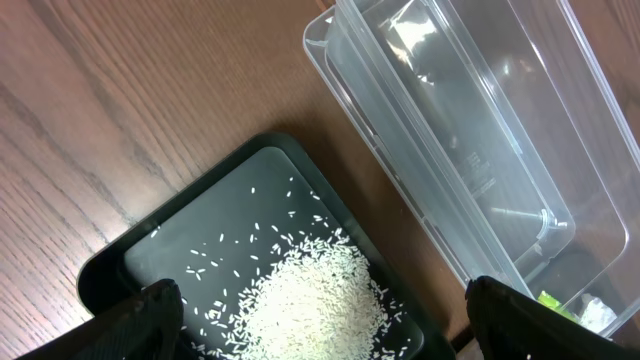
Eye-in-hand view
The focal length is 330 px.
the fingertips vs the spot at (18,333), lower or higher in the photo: higher
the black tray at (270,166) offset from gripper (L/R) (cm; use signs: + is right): -4.5
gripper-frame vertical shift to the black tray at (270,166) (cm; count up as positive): -4.2
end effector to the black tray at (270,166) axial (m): 0.190
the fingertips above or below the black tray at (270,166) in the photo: below
